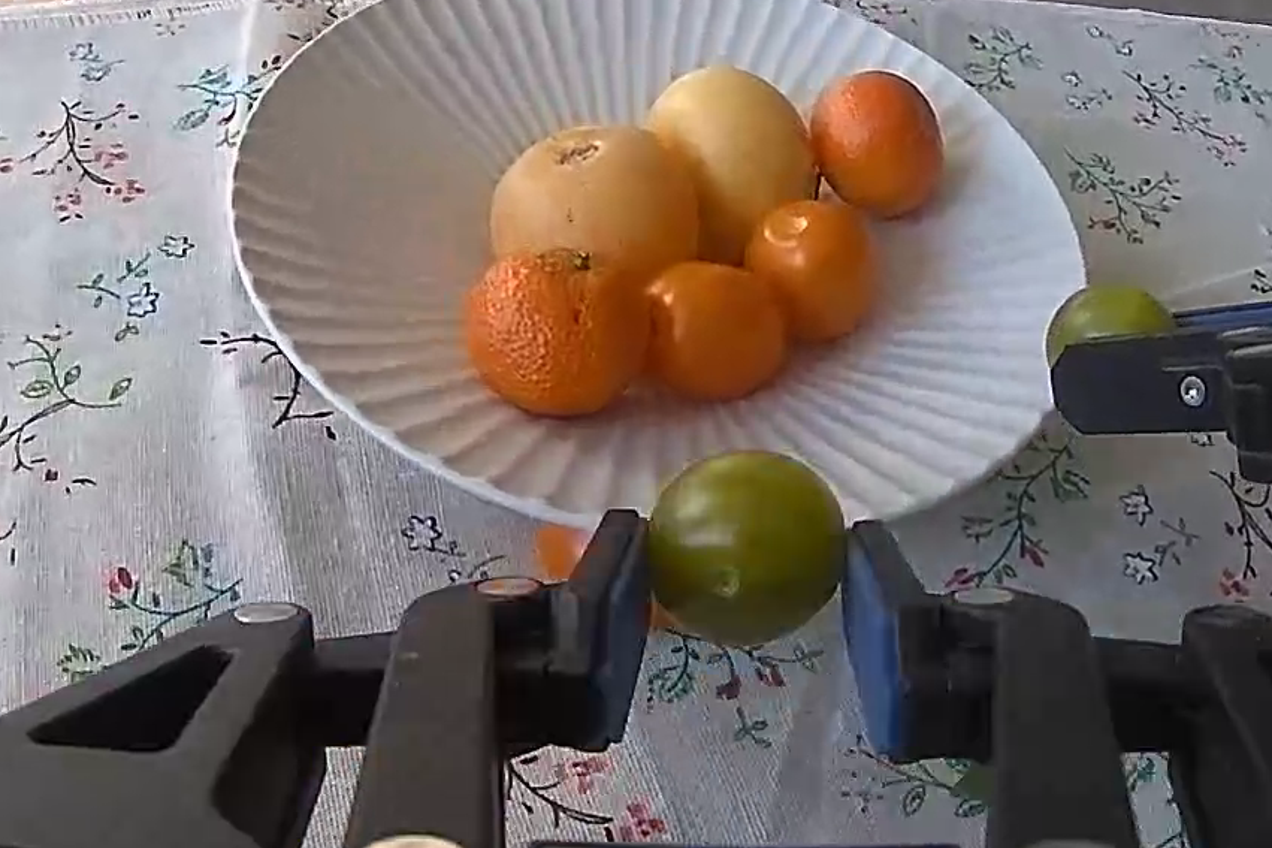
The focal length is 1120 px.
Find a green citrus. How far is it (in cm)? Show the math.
Pixel: (748, 548)
Edge pixels: (748, 450), (748, 646)
Span in the image = 646 - 450 = 196 px
Physical span ≈ 2.7 cm
Distance from the camera = focal length * physical span / span in the image = 1120 * 2.7 / 196 = 15.4 cm
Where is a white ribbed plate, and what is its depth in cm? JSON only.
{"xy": [362, 162], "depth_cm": 27.0}
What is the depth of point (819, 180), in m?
0.293
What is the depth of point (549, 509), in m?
0.191
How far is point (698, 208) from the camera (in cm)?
26.8
